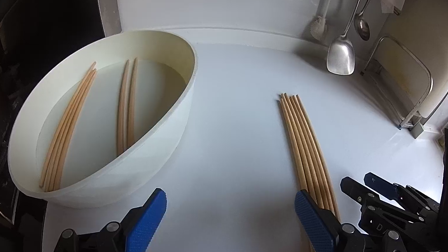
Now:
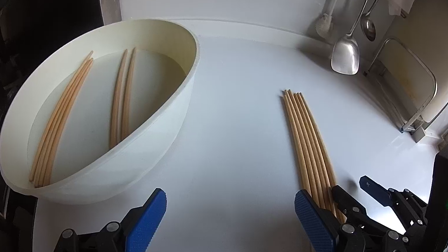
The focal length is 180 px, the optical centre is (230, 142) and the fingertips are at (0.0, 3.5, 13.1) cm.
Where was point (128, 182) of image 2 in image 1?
[134, 185]
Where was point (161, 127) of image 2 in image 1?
[165, 133]
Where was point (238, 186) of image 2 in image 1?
[237, 187]
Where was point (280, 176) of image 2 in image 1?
[278, 177]
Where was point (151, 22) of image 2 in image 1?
[151, 33]
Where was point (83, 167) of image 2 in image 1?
[93, 173]
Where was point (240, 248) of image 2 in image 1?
[240, 246]
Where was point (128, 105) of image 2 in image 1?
[132, 113]
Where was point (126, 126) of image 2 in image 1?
[132, 133]
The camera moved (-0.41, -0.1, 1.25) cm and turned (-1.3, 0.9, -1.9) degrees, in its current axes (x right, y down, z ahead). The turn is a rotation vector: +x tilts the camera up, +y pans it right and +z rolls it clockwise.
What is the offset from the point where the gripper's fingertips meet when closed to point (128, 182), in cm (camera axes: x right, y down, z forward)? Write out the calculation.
Match in image 1: (134, 185)
Lens distortion: too large to triangulate
Estimated depth ≈ 13.1 cm
Right of the camera ≈ -8.6 cm
Down from the camera ≈ 3.4 cm
From the fingertips = (right, down, depth) - fingertips = (-8.6, 3.4, 13.1) - (0.0, 3.5, 13.1) = (-8.6, -0.1, 0.0) cm
Between the fingers? no
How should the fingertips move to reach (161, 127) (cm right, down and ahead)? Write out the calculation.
Match in image 1: (165, 133)
Lens distortion: small
With the camera's turn undone = (165, 133) rotated by (1.3, -0.9, 1.9) degrees = (162, 127)
Shift in x = 162 - 161 = 1 px, too small to triangulate
Estimated depth ≈ 12.2 cm
Right of the camera ≈ -5.0 cm
Down from the camera ≈ -1.1 cm
From the fingertips = (right, down, depth) - fingertips = (-5.0, -1.1, 12.2) - (0.0, 3.5, 13.1) = (-5.0, -4.6, -0.9) cm
Between the fingers? no
